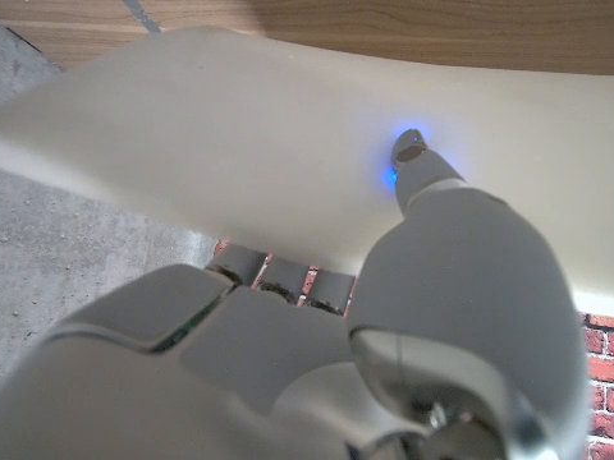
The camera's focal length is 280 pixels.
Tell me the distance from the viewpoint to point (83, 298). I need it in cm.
60.4 cm.
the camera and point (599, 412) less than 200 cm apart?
Yes.
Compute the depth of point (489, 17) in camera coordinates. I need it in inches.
11.7 in.
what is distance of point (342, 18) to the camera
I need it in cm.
33.7 cm.
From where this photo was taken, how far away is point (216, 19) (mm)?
374 mm.
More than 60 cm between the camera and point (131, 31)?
No.
